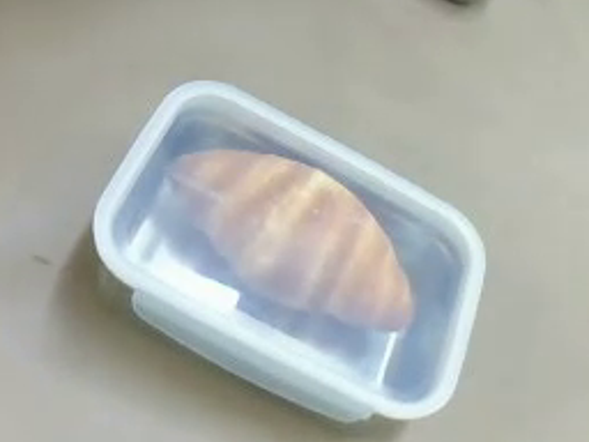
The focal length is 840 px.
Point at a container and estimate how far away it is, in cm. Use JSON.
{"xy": [320, 291], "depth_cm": 42.3}
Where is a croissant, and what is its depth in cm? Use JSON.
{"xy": [307, 245], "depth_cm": 42.1}
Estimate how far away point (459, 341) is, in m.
0.410
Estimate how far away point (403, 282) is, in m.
0.436
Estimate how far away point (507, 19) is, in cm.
65.5
